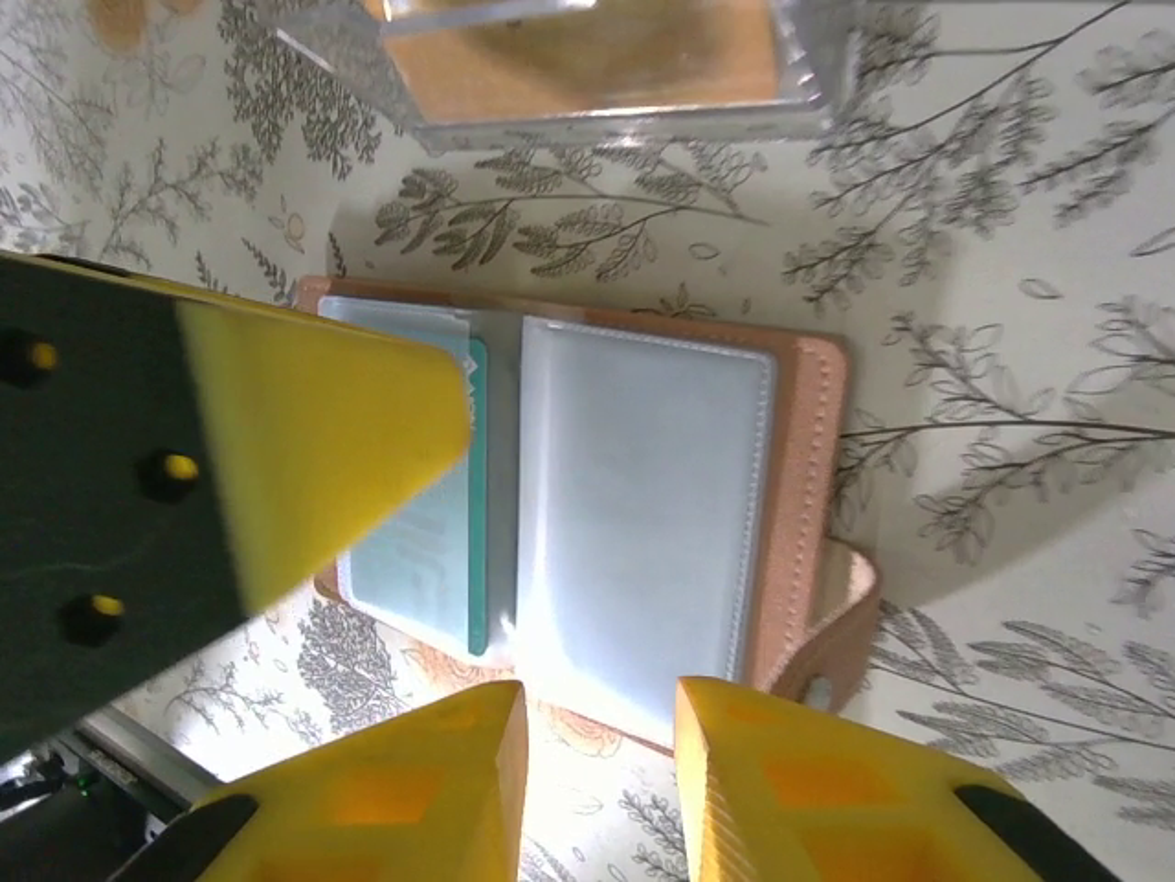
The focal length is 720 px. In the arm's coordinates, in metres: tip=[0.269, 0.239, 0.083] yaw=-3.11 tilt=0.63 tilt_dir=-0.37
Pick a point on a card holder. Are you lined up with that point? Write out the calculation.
Card holder: pixel (810, 605)
Where the gripper would land if lowered vertically: (774, 559)
Offset right in the image ≈ 0.007 m
Offset up in the image ≈ -0.009 m
Image right, in the arm's axes = (cos(yaw), sin(yaw)) = (cos(-3.11), sin(-3.11)) = (-1.000, -0.032)
Image up, in the arm's axes = (-sin(yaw), cos(yaw)) = (0.032, -1.000)
Move = offset right × image right + offset up × image up = 0.007 × (-1.000, -0.032) + (-0.009) × (0.032, -1.000) = (-0.007, 0.009) m
Target = tip + move = (0.269, 0.239) + (-0.007, 0.009) = (0.262, 0.248) m
Length of the move = √((-0.007)² + 0.009²) = 0.011 m
Lined up (within 0.02 m)? 0.011 < 0.02, so yes
